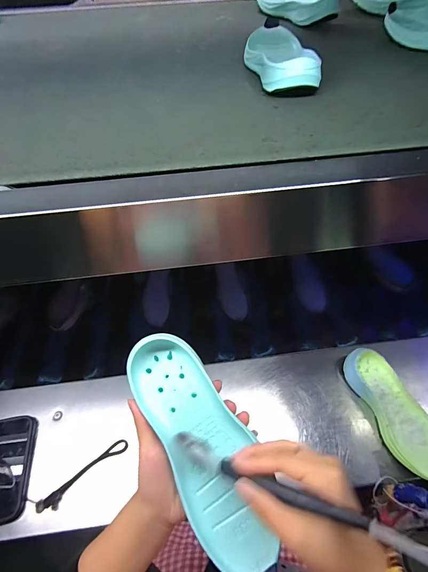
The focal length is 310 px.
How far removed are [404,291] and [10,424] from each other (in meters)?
0.87

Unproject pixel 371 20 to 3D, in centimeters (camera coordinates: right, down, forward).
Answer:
(31.9, -53.8, 62.2)

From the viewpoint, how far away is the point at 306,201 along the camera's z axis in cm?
72.3

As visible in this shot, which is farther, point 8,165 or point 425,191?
point 425,191

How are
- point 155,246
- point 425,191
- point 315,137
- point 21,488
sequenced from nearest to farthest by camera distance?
point 315,137, point 155,246, point 21,488, point 425,191

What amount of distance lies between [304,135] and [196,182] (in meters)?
0.16

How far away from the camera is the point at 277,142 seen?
0.35m

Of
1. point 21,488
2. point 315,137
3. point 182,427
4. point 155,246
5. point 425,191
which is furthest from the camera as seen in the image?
point 425,191

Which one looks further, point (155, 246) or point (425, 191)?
point (425, 191)

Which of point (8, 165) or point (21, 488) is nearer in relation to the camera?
point (8, 165)

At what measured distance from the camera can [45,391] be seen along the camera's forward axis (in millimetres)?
601

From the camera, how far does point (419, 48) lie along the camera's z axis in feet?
1.69

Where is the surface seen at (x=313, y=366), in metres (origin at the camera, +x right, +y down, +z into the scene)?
(0.202, 0.164, 0.621)

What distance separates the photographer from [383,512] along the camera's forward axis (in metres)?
0.52

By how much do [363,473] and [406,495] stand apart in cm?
7.1

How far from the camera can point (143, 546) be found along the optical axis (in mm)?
291

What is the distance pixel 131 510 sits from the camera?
0.30m

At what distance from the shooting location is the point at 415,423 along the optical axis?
53.8cm

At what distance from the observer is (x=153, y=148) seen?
34.2 cm

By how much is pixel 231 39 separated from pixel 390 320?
67.5cm

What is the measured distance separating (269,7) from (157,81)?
0.42 metres

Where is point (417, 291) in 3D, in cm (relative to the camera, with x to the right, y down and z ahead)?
(48.6, 1.3, 73.5)

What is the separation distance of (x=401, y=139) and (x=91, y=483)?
2.283 feet
